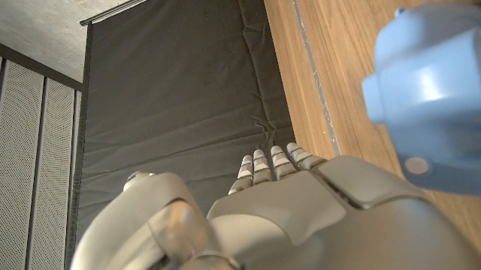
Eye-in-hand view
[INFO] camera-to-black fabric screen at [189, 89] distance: 0.66m
